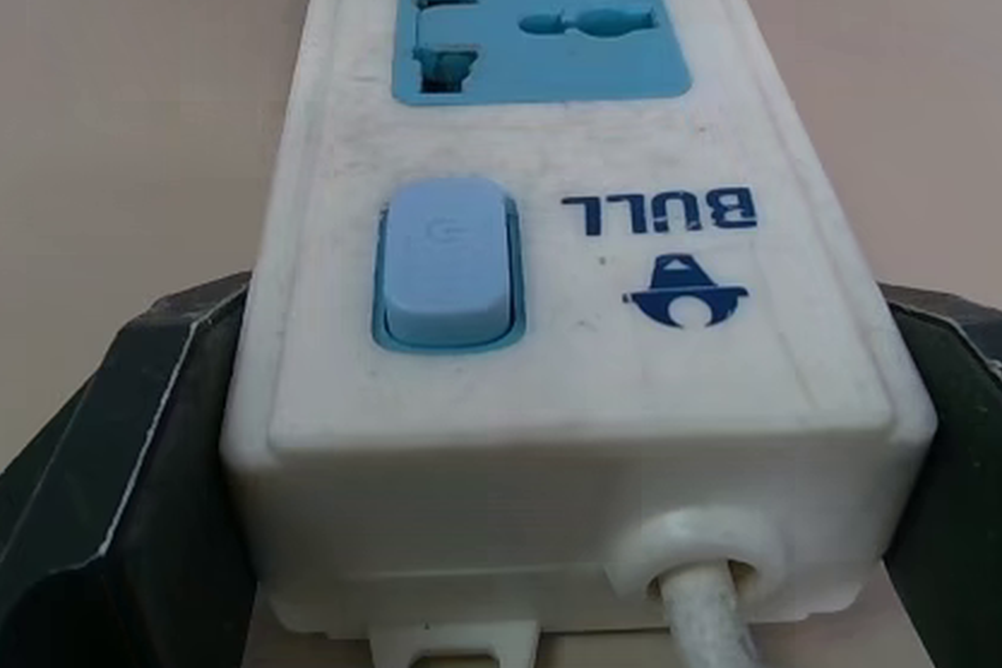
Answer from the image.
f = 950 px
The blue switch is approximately eleven millimetres in width.
